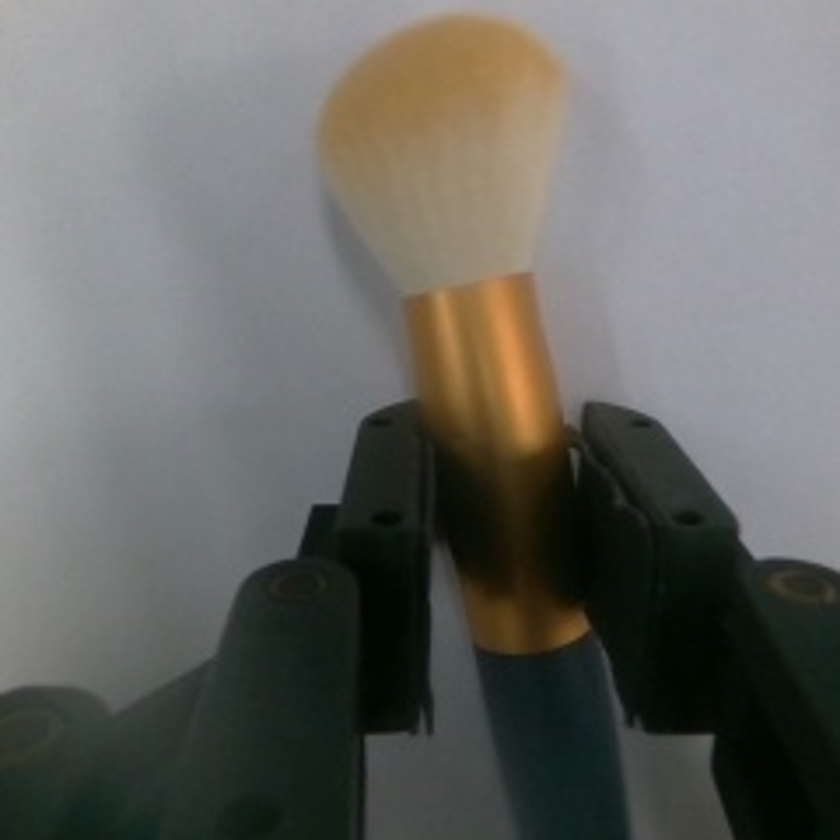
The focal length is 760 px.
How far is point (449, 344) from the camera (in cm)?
8.4
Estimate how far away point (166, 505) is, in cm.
11.1
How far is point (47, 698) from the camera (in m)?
0.060
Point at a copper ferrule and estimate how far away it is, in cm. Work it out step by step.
Pixel: (484, 376)
Endpoints: (468, 286), (534, 651)
Size in the image = √((534 - 468)² + (651 - 286)²) = 371 px
Real size ≈ 4.2 cm
Distance = focal length · real size / size in the image = 760 · 4.2 / 371 = 8.6 cm
